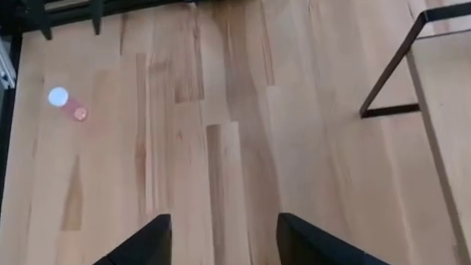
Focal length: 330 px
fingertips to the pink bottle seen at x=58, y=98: 40.5 centimeters.
